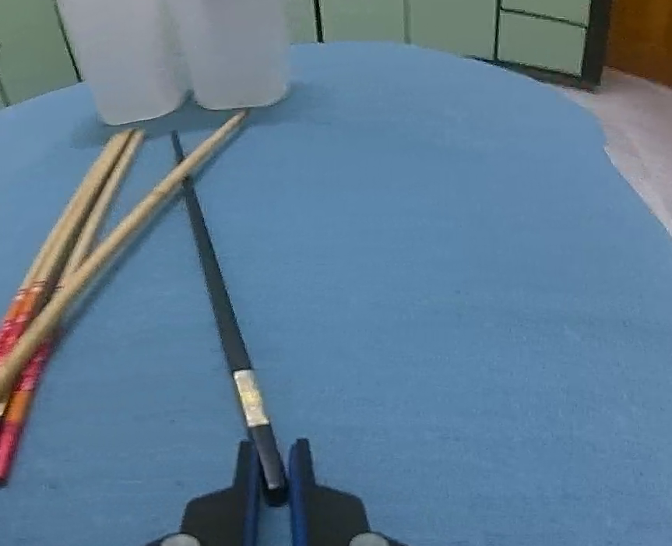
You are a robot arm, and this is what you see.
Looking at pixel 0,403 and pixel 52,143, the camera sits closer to pixel 0,403.
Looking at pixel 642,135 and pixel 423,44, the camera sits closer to pixel 642,135.
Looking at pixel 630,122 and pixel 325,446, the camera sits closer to pixel 325,446.
